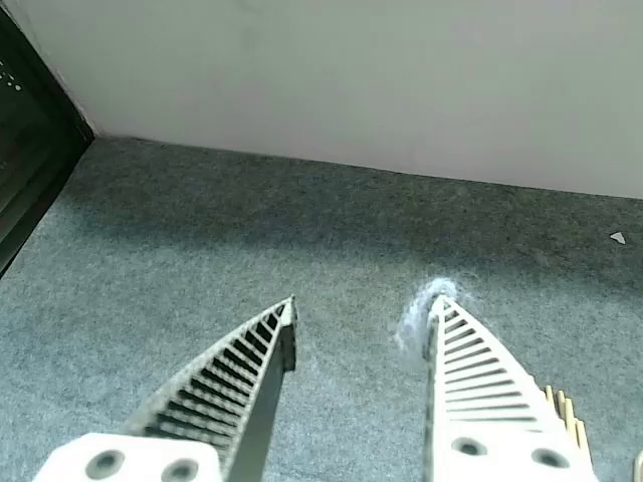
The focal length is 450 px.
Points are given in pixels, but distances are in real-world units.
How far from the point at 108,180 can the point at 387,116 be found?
12.36 inches

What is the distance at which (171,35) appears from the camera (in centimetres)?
39.3

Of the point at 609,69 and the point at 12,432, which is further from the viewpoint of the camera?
the point at 12,432

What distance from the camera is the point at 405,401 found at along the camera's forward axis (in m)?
0.342

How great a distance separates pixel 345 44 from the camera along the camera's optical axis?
0.357 metres

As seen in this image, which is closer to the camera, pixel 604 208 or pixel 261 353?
pixel 261 353

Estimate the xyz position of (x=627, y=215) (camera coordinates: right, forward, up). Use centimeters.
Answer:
(27.2, 40.4, 2.2)

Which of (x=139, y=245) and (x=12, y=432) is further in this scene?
(x=139, y=245)

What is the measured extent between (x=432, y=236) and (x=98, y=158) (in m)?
0.386

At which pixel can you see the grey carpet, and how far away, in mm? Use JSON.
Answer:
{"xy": [201, 221], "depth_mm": 458}

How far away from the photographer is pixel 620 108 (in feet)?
1.121

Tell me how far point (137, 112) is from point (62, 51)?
87 mm

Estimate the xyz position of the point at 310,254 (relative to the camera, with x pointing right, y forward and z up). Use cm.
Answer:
(-1.0, 42.1, -1.3)

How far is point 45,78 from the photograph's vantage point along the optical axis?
46.1 centimetres

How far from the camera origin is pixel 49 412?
37.0cm

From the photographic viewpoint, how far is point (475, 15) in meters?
0.311

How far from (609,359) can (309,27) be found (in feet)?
1.114

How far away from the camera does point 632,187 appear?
0.403 meters

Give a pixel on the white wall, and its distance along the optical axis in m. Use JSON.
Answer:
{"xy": [352, 70], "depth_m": 0.376}
